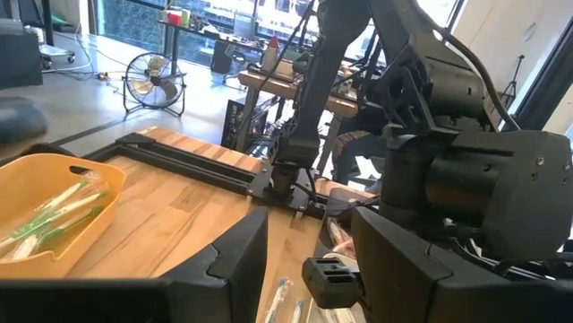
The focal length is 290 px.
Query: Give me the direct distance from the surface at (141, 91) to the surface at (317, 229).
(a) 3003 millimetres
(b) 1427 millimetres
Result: a
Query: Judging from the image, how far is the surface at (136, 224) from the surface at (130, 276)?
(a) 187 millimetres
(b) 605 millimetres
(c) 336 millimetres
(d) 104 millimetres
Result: d
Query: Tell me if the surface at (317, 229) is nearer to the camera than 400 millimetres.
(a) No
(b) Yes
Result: a
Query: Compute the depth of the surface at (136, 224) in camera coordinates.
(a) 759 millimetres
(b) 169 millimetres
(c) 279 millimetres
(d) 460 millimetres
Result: d
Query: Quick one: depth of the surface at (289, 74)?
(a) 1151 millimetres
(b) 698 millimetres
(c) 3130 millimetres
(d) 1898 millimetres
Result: d
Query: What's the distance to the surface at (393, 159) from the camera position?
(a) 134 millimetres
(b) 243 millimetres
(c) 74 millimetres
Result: b
